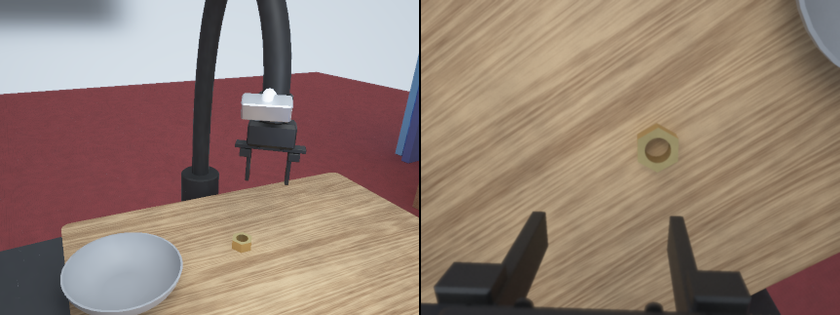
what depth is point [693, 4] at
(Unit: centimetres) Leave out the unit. 22.7
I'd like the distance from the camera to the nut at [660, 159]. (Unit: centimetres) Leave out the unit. 25.4
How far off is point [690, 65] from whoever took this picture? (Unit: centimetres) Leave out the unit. 24.0
